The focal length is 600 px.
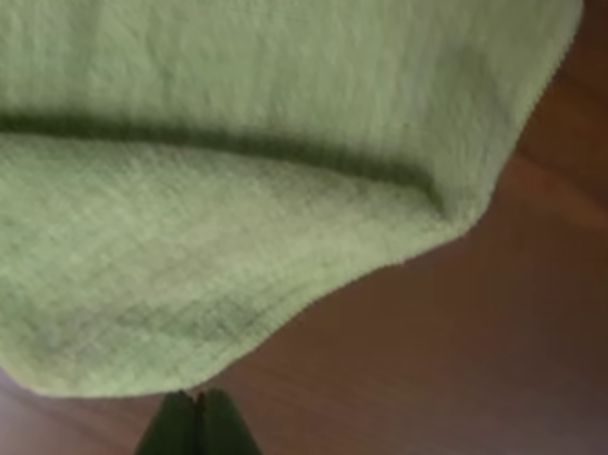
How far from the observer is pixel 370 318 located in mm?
261

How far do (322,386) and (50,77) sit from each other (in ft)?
0.56

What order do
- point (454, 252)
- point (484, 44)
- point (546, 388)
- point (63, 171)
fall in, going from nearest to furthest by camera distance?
point (63, 171) → point (484, 44) → point (454, 252) → point (546, 388)

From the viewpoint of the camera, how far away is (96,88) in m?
0.21

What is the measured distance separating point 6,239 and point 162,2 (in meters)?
0.10

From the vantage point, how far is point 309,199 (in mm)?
222

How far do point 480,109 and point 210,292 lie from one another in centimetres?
12.5

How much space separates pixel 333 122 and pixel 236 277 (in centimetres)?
7.1

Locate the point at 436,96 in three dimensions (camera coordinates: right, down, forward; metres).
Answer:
(0.048, -0.049, 0.236)

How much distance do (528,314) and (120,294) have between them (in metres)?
0.17

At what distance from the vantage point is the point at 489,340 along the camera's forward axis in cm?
27.5

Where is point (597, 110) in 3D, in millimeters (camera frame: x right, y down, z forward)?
(110, -45, 251)

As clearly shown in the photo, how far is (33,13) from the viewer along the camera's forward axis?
0.20m

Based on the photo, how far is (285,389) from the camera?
26.5 cm

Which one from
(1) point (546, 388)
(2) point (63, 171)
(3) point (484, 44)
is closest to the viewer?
(2) point (63, 171)

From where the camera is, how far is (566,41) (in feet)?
0.79

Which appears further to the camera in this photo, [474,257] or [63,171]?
[474,257]

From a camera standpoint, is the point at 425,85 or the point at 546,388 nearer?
the point at 425,85

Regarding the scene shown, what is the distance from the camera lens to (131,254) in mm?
219

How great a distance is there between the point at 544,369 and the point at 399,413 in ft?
0.21

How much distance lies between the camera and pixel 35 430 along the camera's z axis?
0.25m

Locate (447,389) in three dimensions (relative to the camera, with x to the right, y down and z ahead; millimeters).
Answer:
(61, 71, 280)
